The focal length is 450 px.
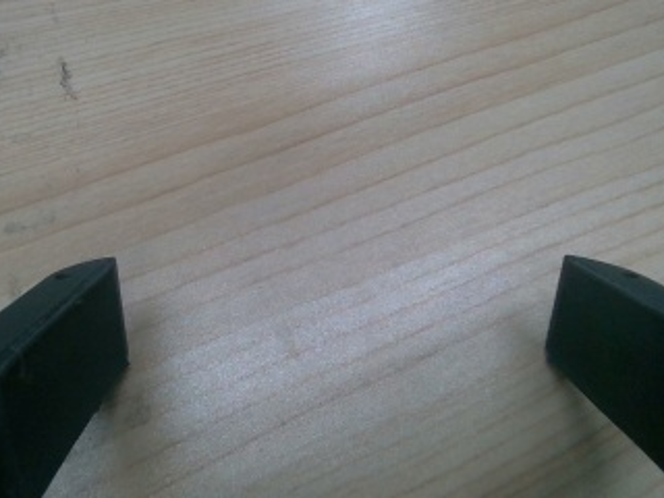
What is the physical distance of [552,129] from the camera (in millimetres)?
134

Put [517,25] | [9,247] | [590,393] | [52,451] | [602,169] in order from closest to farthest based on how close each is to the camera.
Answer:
[52,451] → [590,393] → [9,247] → [602,169] → [517,25]

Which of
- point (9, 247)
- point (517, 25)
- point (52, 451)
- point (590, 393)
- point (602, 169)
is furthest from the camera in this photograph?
point (517, 25)

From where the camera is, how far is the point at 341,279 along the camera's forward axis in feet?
0.35

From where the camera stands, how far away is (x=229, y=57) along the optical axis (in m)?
0.14

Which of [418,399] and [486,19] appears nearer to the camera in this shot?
[418,399]

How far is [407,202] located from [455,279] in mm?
23

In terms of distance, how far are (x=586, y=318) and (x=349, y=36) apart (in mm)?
108

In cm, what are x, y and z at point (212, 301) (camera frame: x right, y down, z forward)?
(-2.8, 1.2, 10.3)

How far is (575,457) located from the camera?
9.6 cm

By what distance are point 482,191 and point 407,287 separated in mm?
35

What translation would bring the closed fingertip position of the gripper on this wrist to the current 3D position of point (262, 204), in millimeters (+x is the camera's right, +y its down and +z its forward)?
(-17, -19, 1)

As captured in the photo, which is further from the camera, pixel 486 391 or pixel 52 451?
pixel 486 391

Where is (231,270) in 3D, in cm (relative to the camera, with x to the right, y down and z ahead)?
(-2.4, 0.5, 10.7)

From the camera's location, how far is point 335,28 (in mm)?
146

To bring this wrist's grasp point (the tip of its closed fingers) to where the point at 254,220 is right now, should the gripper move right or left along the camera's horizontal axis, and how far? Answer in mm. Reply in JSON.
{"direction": "left", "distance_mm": 18}

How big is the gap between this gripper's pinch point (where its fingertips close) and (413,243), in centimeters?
2.3

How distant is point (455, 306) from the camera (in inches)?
4.25

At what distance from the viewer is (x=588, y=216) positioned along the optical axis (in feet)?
0.40

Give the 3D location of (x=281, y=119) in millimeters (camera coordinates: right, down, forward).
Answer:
(-15, -37, 128)

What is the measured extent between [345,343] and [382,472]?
0.03 metres

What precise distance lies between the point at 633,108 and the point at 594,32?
0.03 metres

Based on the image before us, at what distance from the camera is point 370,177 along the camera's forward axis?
4.78 inches

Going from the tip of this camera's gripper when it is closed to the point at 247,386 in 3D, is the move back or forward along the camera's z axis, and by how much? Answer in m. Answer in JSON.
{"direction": "back", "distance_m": 0.018}

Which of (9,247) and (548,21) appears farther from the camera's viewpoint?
(548,21)

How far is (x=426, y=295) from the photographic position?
0.355ft
